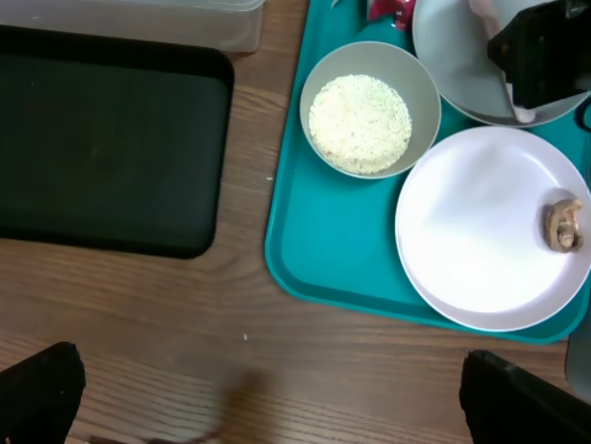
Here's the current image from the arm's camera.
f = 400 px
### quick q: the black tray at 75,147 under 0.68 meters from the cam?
yes

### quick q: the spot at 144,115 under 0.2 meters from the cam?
no

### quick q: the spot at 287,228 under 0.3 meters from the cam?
no

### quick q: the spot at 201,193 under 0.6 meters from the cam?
yes

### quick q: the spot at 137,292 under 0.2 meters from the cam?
no

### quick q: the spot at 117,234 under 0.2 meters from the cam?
no

